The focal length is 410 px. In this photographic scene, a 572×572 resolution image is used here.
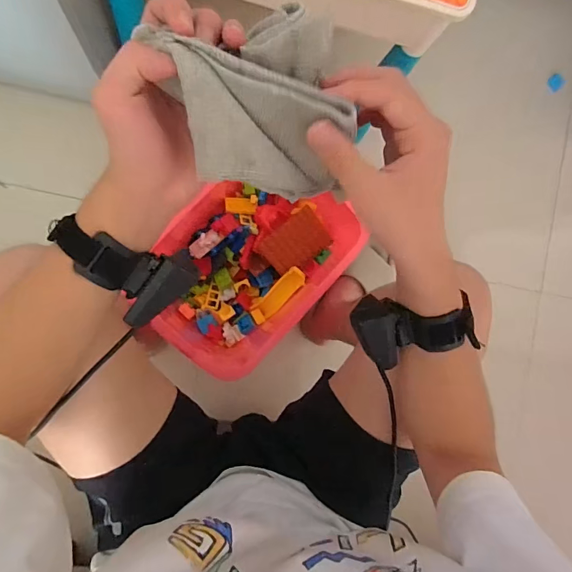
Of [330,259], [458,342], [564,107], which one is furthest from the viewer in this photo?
[564,107]

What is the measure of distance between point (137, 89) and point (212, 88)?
0.152 ft

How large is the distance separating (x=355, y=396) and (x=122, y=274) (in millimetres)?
323

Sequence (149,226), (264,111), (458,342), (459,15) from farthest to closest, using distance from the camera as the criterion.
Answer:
1. (459,15)
2. (458,342)
3. (149,226)
4. (264,111)

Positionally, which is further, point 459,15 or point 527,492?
point 527,492

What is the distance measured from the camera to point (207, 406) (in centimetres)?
86.9

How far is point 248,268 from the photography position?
0.820 m

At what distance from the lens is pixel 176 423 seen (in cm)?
55.4

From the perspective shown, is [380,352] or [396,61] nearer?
[380,352]

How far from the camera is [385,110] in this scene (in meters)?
0.275

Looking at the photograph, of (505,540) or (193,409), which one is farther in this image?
(193,409)

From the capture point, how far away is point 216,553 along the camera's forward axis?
0.322m

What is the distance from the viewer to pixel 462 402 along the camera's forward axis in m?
0.362

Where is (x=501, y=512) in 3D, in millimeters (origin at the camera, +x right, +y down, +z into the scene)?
(177, 186, 335)

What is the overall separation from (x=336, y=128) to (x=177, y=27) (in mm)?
115

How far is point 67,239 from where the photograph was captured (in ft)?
0.963

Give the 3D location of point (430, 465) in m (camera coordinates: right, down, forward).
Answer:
(0.144, 0.180, 0.409)

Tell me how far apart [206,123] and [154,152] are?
45 mm

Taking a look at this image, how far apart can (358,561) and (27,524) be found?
24.4 centimetres

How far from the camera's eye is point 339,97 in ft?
0.893

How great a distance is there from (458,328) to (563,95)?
1.060m

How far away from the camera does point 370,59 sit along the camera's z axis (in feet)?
2.337

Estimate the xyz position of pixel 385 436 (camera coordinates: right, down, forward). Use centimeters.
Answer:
(11.3, 17.2, 46.5)
